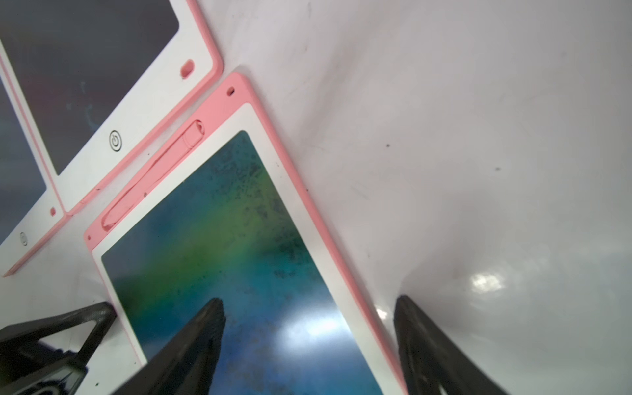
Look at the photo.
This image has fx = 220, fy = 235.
Checking: how far is the tablet at [211, 226] from my camera right now in centimeters? -> 13 centimeters
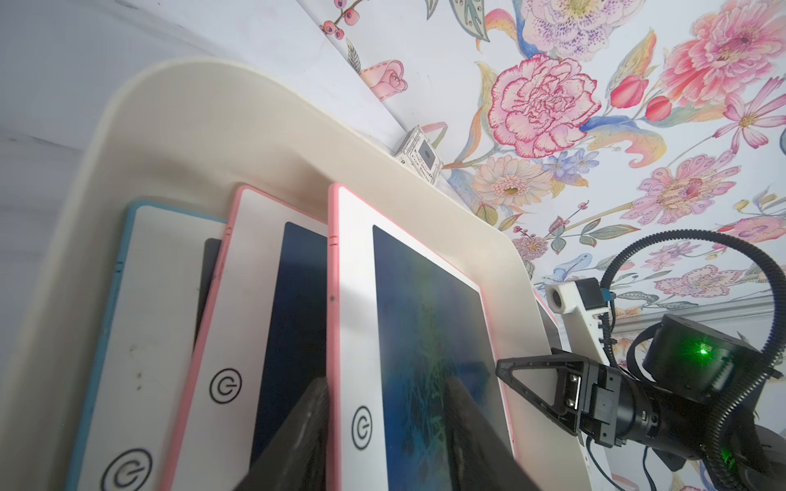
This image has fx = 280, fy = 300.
Checking: how far is the pink-framed tablet at [407, 326] from my camera right now in centimeters? -> 15 centimeters
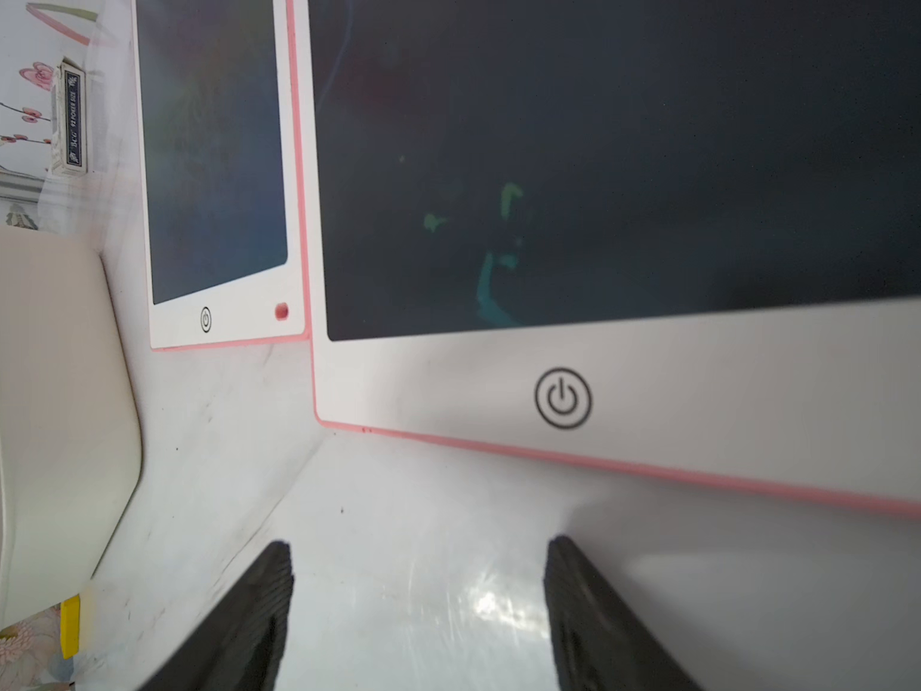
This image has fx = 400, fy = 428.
Checking: how far is the tablet at [213, 78] from my camera right now in centimeters? -> 20 centimeters
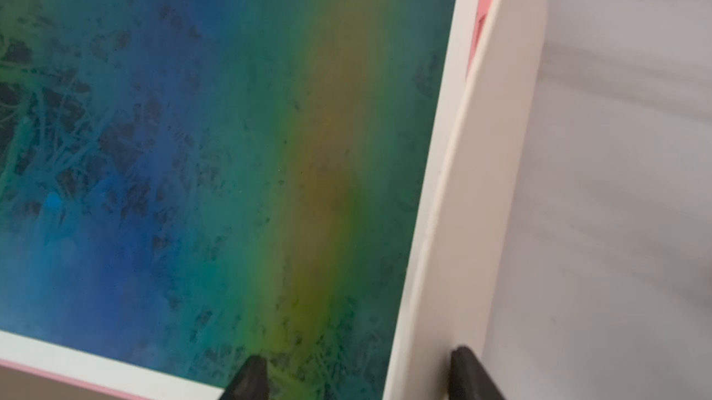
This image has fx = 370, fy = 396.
Checking: how far is the tablet at [146, 95] from my camera right now in centimeters? -> 13 centimeters
